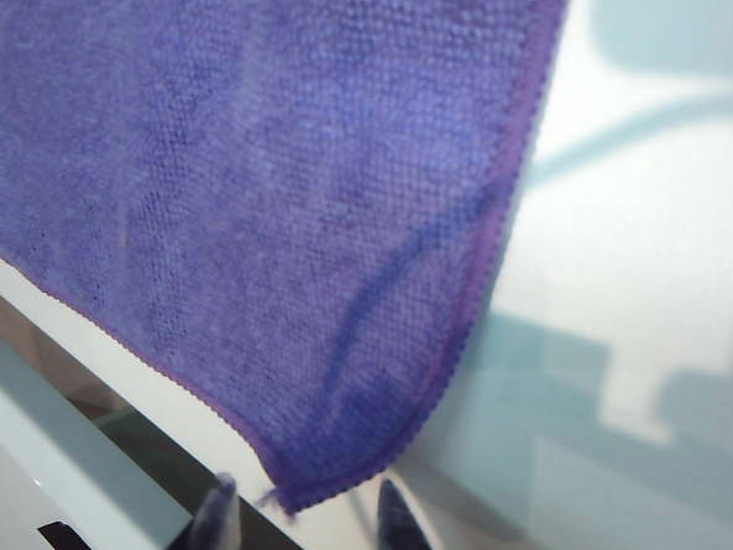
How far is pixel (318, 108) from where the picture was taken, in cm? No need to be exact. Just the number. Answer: 11
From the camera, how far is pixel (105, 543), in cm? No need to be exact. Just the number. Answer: 24
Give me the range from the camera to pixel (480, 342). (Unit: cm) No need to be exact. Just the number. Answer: 11
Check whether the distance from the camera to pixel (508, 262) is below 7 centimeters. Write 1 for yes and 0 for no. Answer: 0
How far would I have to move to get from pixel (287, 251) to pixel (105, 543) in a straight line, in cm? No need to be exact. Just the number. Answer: 19
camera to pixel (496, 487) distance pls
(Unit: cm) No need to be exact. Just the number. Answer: 11
